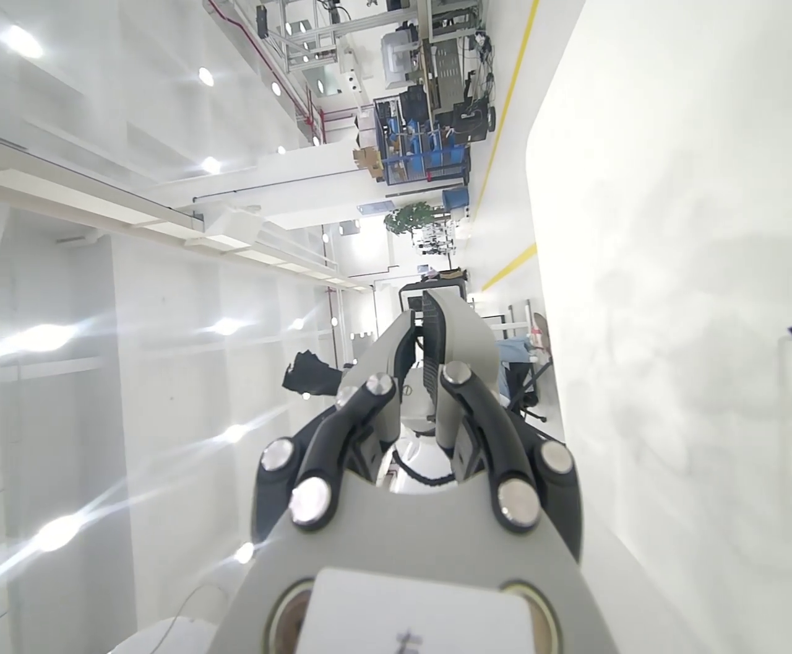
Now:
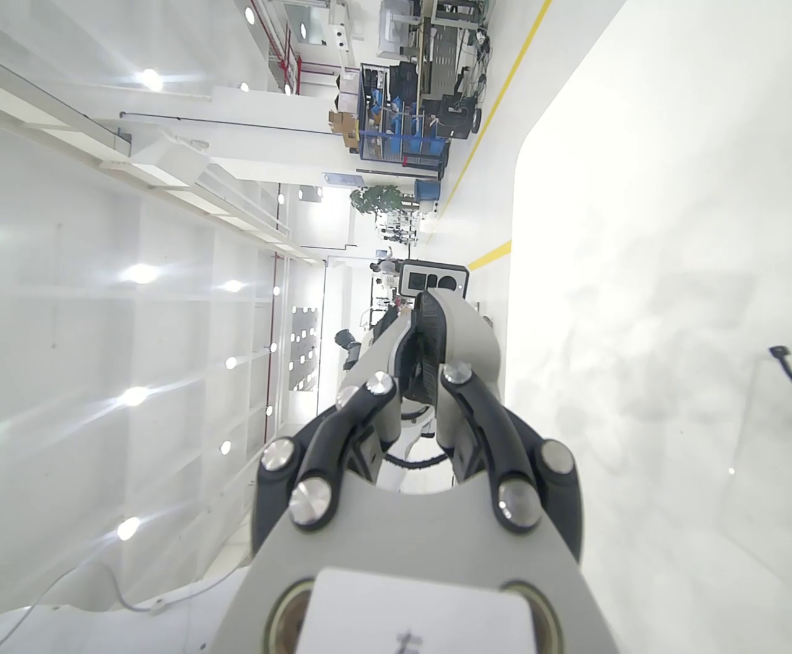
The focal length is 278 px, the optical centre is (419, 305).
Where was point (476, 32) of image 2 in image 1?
[475, 36]
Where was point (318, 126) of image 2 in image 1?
[346, 166]
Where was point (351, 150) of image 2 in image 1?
[378, 179]
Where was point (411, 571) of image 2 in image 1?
on the gripper
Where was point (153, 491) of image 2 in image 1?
hidden
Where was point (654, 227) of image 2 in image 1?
[666, 200]
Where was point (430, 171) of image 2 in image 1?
[455, 179]
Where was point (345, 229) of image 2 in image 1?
[385, 252]
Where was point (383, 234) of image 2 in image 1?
[422, 249]
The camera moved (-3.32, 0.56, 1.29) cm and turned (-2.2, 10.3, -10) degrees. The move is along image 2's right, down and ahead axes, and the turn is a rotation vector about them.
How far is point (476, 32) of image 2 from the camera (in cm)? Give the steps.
In image 1: (475, 36)
Lens distortion: small
Without the rotation = (475, 36) rotated by (2.2, -10.3, 10) degrees = (472, 34)
Disparity in x = 472 - 476 = -4 px, too small to triangulate
Estimated depth ≈ 314.6 cm
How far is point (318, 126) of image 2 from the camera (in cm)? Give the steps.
In image 1: (346, 166)
Lens distortion: small
Without the rotation = (346, 166) rotated by (2.2, -10.3, 10) degrees = (316, 128)
Disparity in x = 316 - 318 = -2 px, too small to triangulate
Estimated depth ≈ 481.3 cm
